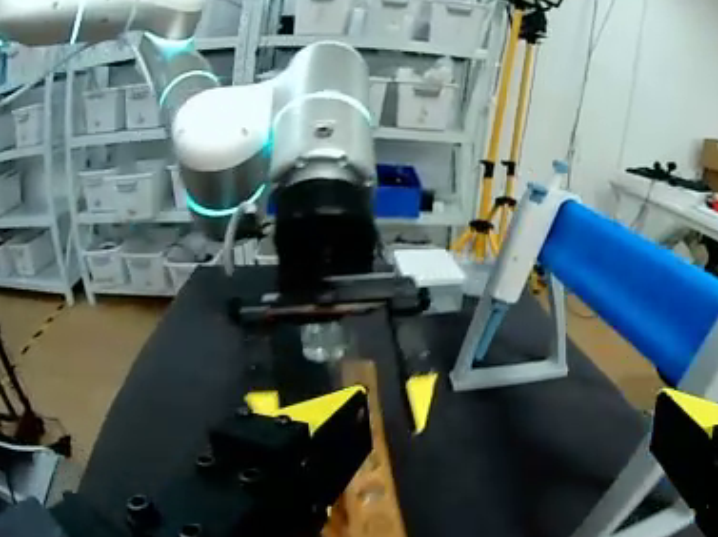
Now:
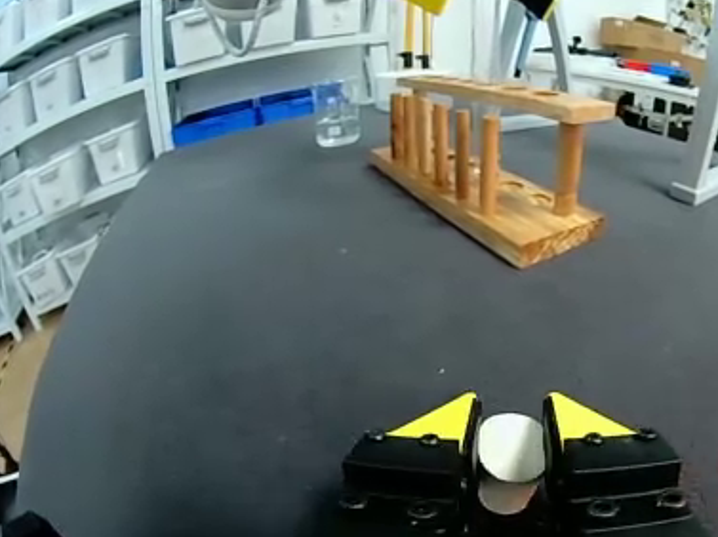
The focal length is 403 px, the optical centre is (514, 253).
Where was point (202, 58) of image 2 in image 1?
hidden
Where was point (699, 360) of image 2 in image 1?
out of view
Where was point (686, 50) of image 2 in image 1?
out of view
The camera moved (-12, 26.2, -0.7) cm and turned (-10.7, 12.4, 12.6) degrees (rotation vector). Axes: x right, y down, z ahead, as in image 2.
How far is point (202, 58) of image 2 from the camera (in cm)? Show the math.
In image 1: hidden, so can't triangulate
Depth ≈ 115.6 cm
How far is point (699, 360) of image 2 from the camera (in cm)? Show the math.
In image 1: out of view, so can't triangulate
Depth ≈ 15.1 cm
